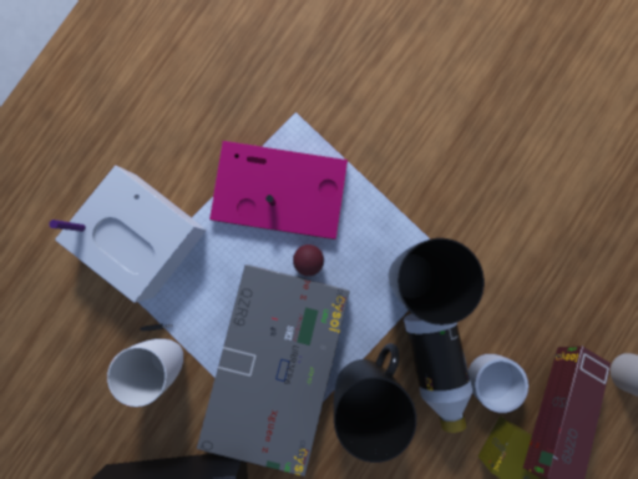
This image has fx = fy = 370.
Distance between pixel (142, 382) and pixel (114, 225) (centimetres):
19.9 cm
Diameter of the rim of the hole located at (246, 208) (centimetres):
2.6 cm
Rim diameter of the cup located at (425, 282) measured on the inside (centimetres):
8.7 cm
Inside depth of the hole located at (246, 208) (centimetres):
0.4 cm
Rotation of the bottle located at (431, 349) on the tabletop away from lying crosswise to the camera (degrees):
78 deg
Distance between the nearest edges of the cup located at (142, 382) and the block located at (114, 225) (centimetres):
4.9 cm
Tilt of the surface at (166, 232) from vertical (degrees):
90 deg
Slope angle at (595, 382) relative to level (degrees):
18 deg
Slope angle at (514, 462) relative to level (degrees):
0 deg
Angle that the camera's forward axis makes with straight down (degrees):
3 deg
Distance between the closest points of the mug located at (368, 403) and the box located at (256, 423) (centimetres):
1.1 cm
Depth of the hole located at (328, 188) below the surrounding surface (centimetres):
0.5 cm
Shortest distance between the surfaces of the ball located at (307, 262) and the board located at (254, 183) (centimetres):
1.3 cm
